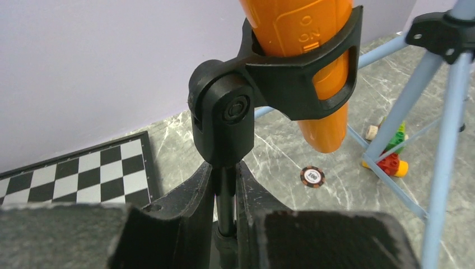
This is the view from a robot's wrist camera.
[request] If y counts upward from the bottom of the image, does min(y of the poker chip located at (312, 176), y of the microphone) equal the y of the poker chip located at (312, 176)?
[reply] yes
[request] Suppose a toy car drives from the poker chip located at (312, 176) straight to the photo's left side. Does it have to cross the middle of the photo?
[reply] yes
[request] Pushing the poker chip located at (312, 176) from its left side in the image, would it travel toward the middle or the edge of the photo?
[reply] the edge
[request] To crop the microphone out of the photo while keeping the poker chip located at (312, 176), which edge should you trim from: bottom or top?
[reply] top
